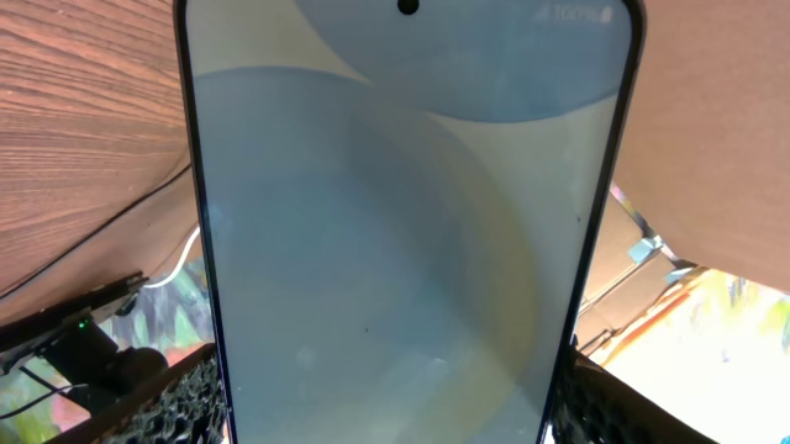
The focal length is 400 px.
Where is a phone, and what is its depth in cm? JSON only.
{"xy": [404, 122], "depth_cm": 6.9}
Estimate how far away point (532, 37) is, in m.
0.06
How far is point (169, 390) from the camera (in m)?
0.07
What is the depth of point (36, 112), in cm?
24.1
